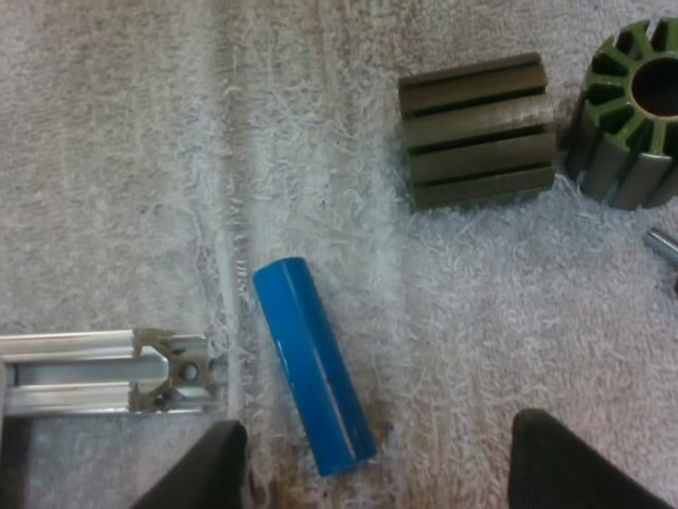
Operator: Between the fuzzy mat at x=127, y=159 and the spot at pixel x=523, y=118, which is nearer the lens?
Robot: the spot at pixel x=523, y=118
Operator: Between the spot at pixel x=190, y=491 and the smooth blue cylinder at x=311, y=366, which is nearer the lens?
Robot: the spot at pixel x=190, y=491
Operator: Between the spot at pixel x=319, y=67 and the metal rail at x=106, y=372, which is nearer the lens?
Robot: the metal rail at x=106, y=372
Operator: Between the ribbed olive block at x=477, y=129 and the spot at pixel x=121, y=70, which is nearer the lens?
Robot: the ribbed olive block at x=477, y=129
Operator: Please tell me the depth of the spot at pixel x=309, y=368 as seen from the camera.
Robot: 18.9 cm
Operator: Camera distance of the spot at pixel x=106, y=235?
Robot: 22.7 cm
